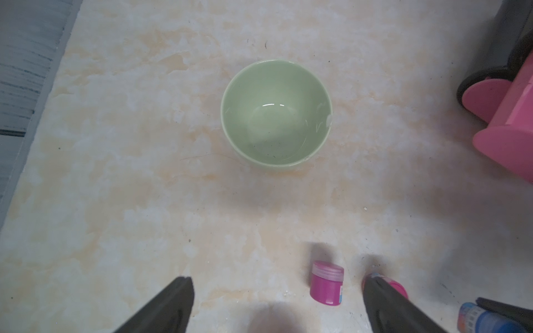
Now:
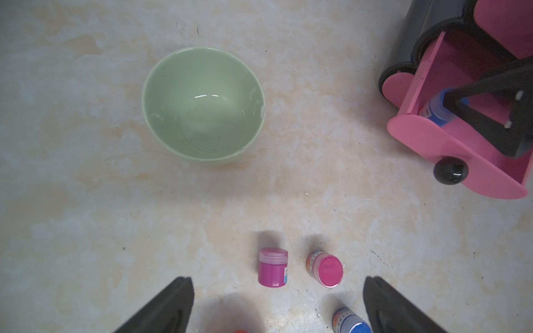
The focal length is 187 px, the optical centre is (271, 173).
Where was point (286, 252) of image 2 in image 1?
[342, 269]
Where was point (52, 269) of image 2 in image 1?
[136, 248]
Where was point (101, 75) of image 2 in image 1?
[184, 86]
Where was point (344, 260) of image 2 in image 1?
[408, 289]
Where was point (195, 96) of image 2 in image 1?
[262, 105]
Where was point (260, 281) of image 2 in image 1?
[312, 295]
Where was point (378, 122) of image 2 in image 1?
[455, 135]
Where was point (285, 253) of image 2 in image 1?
[341, 270]
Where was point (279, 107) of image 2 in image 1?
[340, 116]
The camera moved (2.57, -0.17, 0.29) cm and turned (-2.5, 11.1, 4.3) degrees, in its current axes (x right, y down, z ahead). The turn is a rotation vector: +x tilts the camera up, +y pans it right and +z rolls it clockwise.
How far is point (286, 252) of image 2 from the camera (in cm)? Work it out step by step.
In image 1: (342, 269)
Lens distortion: small, but non-square pixels can throw off triangulation
Depth by eye ≈ 21.1 cm
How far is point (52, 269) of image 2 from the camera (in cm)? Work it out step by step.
In image 1: (136, 248)
Lens distortion: small, but non-square pixels can throw off triangulation
Depth by eye ≈ 18.1 cm
